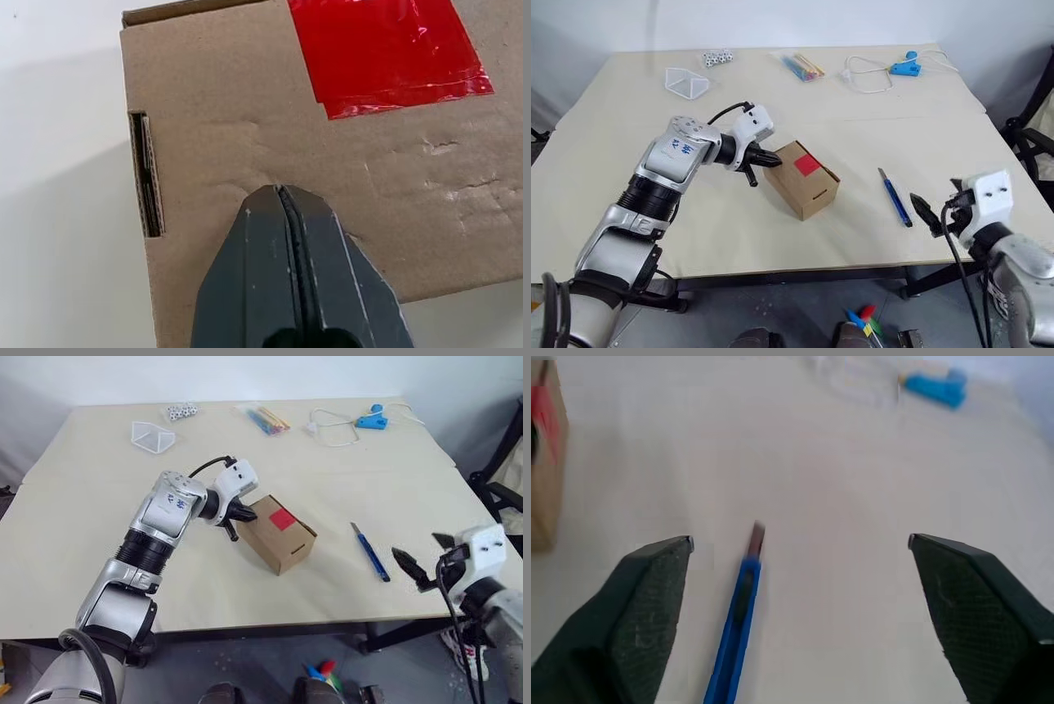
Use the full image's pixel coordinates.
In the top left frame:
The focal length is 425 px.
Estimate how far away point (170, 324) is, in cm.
9.4
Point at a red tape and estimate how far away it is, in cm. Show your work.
Location: (385, 38)
Edges: (304, 61), (465, 30)
Span in the image = √((465 − 304)² + (61 − 30)²) = 164 px
Actual span ≈ 4.5 cm
Distance = focal length × actual span ÷ span in the image = 425 × 4.5 ÷ 164 = 11.7 cm
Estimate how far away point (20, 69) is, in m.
0.187
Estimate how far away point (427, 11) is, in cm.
11.6
